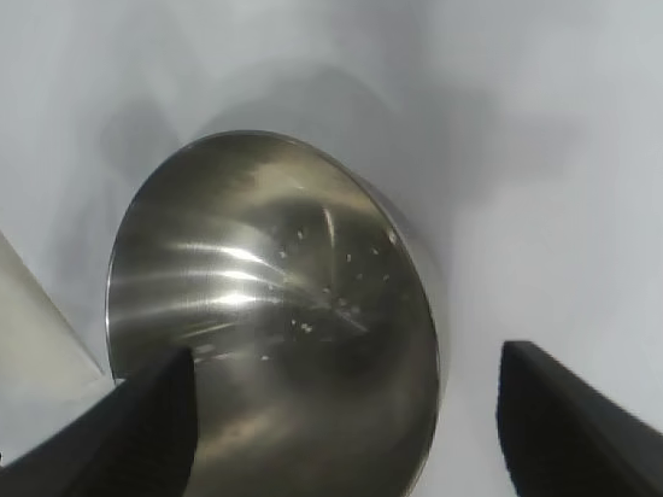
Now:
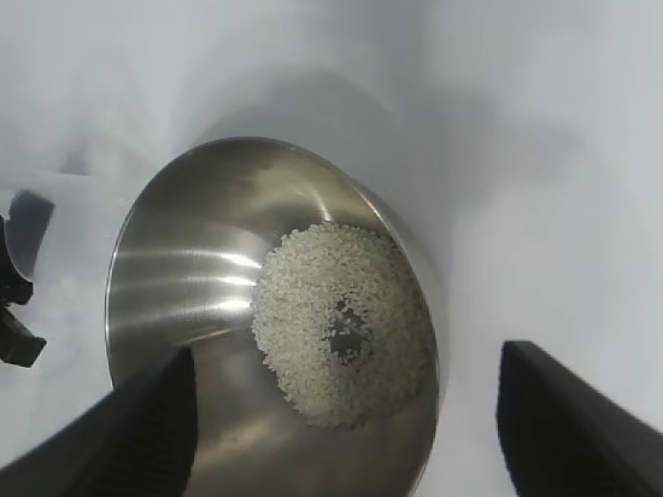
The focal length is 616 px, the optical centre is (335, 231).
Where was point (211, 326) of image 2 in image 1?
[212, 320]
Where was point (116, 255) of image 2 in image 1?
[116, 248]
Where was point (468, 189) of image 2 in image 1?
[470, 184]
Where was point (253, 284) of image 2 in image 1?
[254, 278]
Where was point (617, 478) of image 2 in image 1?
on the gripper
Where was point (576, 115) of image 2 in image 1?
[580, 109]
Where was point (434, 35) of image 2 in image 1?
[436, 28]
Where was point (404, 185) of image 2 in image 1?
[405, 179]
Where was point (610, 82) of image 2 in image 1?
[614, 76]
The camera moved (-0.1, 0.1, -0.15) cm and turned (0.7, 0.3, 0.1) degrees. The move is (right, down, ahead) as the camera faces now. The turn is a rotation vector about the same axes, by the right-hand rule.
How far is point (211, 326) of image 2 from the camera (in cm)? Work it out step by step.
In image 1: (212, 320)
Lens distortion: small
Corrected for the turn = (212, 320) rotated by (-0.7, -0.3, -0.1) degrees = (209, 328)
Disparity in x = 209 - 211 = -2 px, too small to triangulate
Depth by eye ~ 36.5 cm
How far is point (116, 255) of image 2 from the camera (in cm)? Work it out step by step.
In image 1: (116, 248)
Lens distortion: small
Corrected for the turn = (116, 248) rotated by (-0.7, -0.3, -0.1) degrees = (112, 256)
Disparity in x = 112 - 116 = -4 px, too small to triangulate
Depth by eye ~ 33.5 cm
